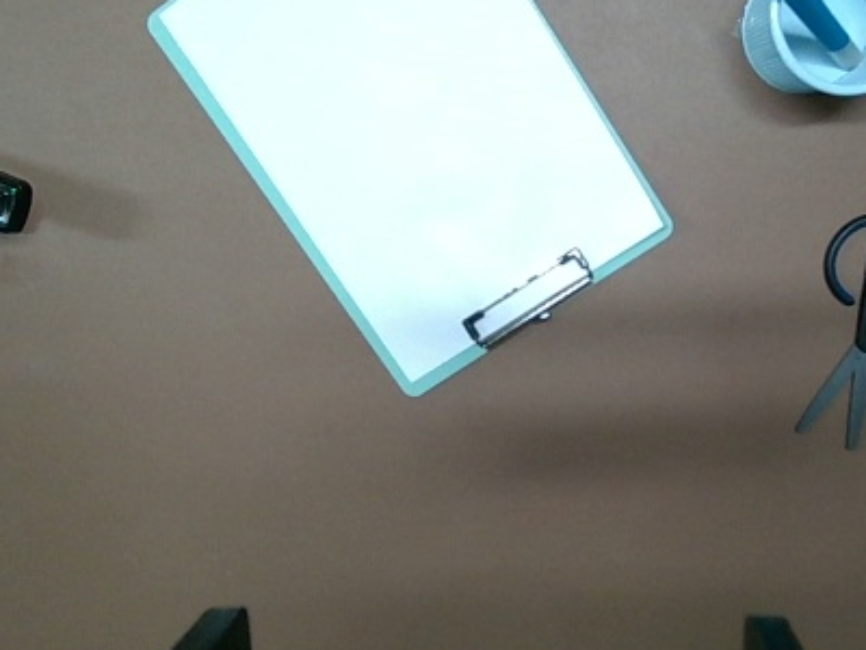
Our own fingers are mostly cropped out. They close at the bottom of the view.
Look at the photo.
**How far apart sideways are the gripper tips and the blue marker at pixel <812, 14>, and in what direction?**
The horizontal offset in the image from the tool tip to the blue marker at pixel <812, 14> is 15 centimetres to the right.

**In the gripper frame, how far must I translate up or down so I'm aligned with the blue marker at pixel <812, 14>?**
In the gripper's frame, the blue marker at pixel <812, 14> sits relative to its pointing line, up or down, at 20 centimetres up.

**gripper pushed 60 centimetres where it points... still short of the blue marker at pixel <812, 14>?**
No

